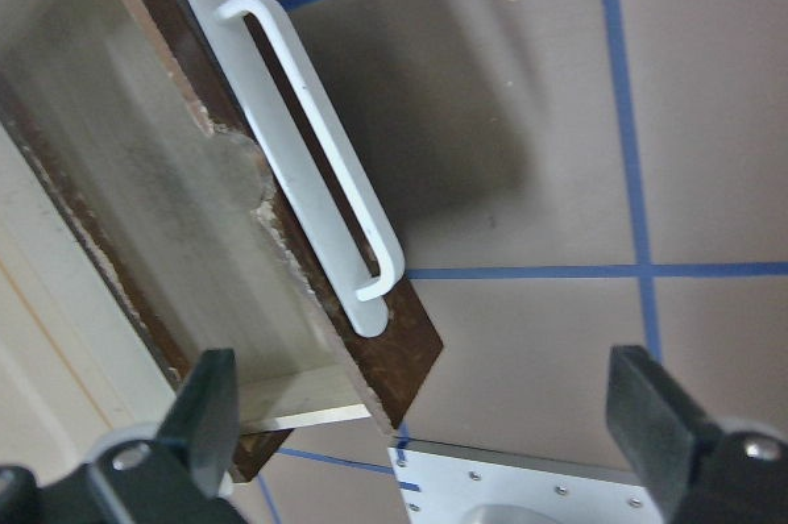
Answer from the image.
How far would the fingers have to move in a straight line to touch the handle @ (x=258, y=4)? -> 20.3 centimetres.
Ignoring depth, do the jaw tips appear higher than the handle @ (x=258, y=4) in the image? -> No.
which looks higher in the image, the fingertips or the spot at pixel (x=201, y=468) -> The fingertips.
